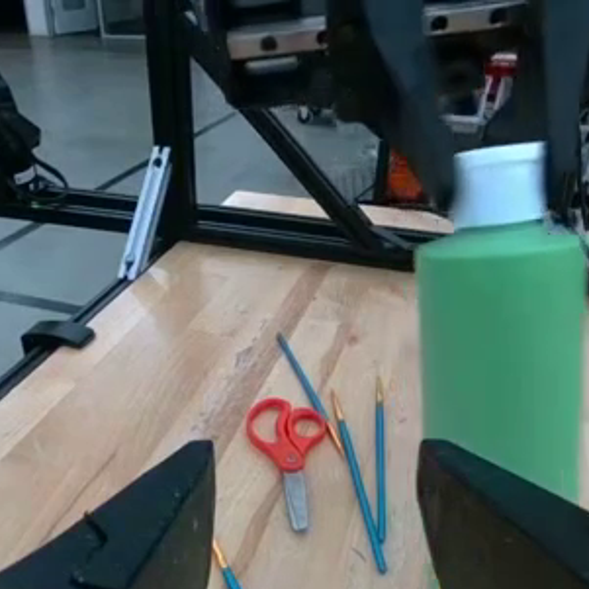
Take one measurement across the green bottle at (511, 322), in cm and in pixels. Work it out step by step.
Physical size ≈ 4.7 cm
Edges: (421, 322), (584, 322)
Apparent size = 584 − 421 = 163 px
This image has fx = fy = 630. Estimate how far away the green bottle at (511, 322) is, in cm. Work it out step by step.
Depth = focal length × physical size ÷ apparent size = 630 × 4.7 ÷ 163 = 18.2 cm
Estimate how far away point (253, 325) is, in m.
0.578
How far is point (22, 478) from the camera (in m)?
0.414
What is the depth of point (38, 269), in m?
2.685
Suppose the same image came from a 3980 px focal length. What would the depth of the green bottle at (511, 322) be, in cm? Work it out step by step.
Depth = focal length × physical size ÷ apparent size = 3980 × 4.7 ÷ 163 = 114.8 cm
